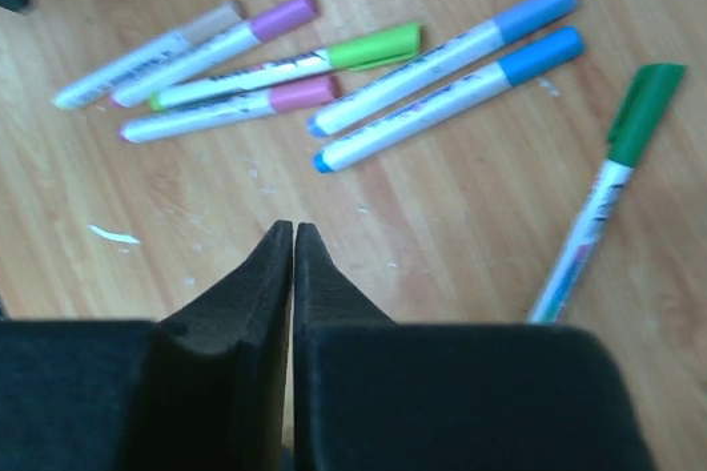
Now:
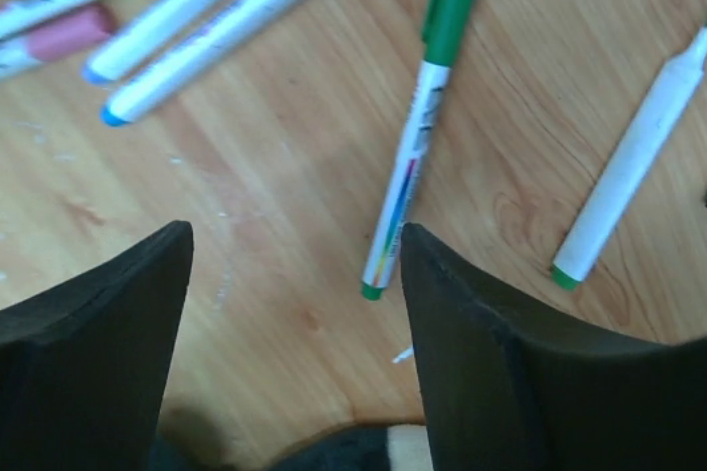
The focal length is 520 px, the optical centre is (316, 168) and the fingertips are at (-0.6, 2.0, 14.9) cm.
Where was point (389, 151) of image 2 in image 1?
[559, 234]
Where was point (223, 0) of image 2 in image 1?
[435, 85]
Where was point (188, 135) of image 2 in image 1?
[378, 190]
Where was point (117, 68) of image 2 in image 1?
[336, 126]
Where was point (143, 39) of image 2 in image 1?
[362, 106]
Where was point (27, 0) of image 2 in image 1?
[279, 64]
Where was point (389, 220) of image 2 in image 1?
[550, 299]
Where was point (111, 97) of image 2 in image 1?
[323, 148]
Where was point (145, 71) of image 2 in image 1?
[358, 131]
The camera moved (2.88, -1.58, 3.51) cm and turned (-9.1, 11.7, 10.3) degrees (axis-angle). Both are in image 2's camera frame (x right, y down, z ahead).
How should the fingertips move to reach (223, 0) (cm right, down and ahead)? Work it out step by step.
In image 1: (435, 85)
Lens distortion: small
With the camera's turn undone = (435, 85) rotated by (9.1, -11.7, -10.3) degrees = (305, -11)
Shift in x = 305 - 223 = 82 px
Pixels from centre = 305 - 316 = -11 px
Depth = (focal length * move right - pixels from centre * move ahead) / shift = (520 * 2.88 - (-11) * 3.51) / 82 = (1497.6 - (-38.61)) / 82 = 1536.21 / 82 = 18.7 cm
Right of the camera = (x - centre x) * depth / focal length = (223 - 316) * 18.7 / 520 = -3.3 cm
Down from the camera = (y - centre y) * depth / focal length = (0 - 168) * 18.7 / 520 = -6.0 cm
Offset = (right, down, depth) - fingertips = (-3.3, -6.0, 18.7) - (-0.6, 2.0, 14.9) = (-2.7, -8.0, 3.8) cm
Between the fingers? no
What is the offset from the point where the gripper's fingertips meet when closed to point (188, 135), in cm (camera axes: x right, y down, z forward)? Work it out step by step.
In image 1: (378, 190)
Lens distortion: small
With the camera's turn undone = (378, 190) rotated by (9.1, -11.7, -10.3) degrees = (267, 105)
Shift in x = 267 - 188 = 79 px
Pixels from centre = 267 - 316 = -49 px
Depth = (focal length * move right - pixels from centre * move ahead) / shift = (520 * 2.88 - (-49) * 3.51) / 79 = (1497.6 - (-171.99)) / 79 = 1669.59 / 79 = 21.1 cm
Right of the camera = (x - centre x) * depth / focal length = (188 - 316) * 21.1 / 520 = -5.2 cm
Down from the camera = (y - centre y) * depth / focal length = (135 - 168) * 21.1 / 520 = -1.3 cm
Offset = (right, down, depth) - fingertips = (-5.2, -1.3, 21.1) - (-0.6, 2.0, 14.9) = (-4.6, -3.3, 6.2) cm
Between the fingers? no
